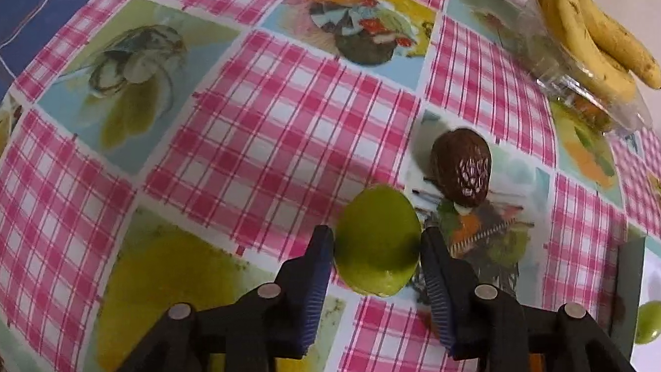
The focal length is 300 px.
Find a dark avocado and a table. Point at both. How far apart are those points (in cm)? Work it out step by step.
Dark avocado: at (461, 170), depth ≈ 15.5 cm
Table: at (289, 102), depth ≈ 16.7 cm
Difference in the image plane ≈ 10.1 cm
Depth difference = 16.7 - 15.5 = 1.2 cm
Total distance = sqrt(difference in the image plane^2 + depth difference^2) = sqrt(10.1^2 + 1.2^2) = 10.2 cm
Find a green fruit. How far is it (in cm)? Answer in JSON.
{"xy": [377, 241], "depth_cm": 11.5}
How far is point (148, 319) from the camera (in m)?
0.095
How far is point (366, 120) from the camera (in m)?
0.178
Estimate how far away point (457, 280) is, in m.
0.080
